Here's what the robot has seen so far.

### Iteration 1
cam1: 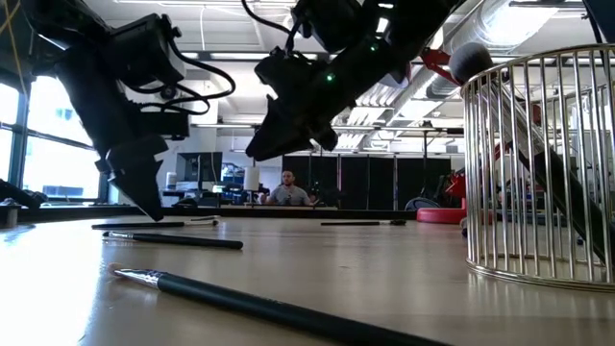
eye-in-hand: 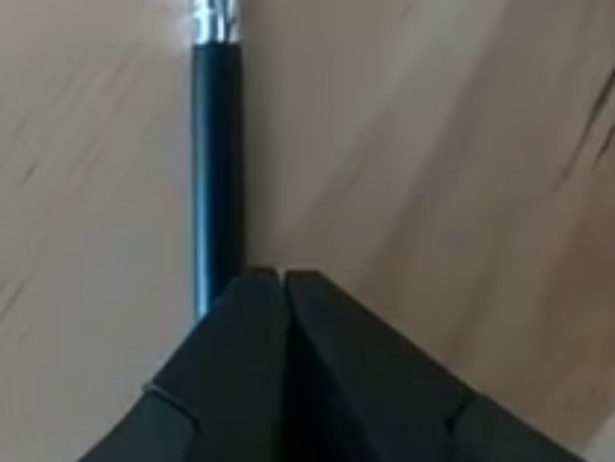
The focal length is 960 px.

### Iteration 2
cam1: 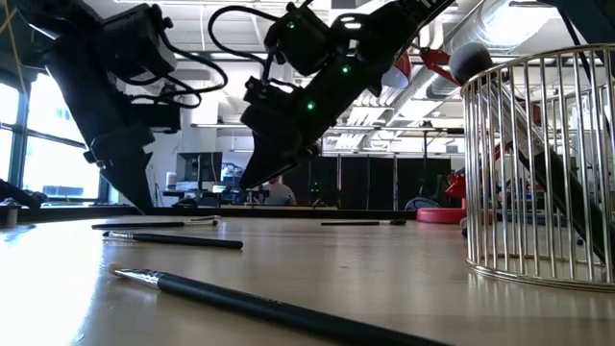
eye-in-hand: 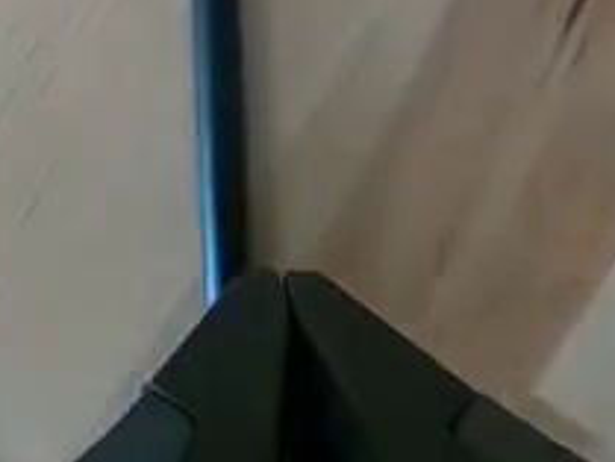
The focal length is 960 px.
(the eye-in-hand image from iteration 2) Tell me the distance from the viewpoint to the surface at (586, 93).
132 mm
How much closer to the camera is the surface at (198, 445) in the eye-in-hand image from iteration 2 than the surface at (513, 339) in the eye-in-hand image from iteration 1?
56 mm
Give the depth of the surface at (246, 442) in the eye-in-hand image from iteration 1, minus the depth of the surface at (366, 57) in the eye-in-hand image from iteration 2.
-63 mm
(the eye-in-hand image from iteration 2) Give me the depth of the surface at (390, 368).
82 mm
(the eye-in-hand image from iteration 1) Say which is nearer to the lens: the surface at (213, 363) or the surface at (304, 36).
The surface at (213, 363)
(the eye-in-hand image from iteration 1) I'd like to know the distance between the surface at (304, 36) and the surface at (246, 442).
68 mm
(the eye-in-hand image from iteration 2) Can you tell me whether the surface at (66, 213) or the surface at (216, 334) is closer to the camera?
The surface at (216, 334)
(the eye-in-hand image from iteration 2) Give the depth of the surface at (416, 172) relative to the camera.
130 mm
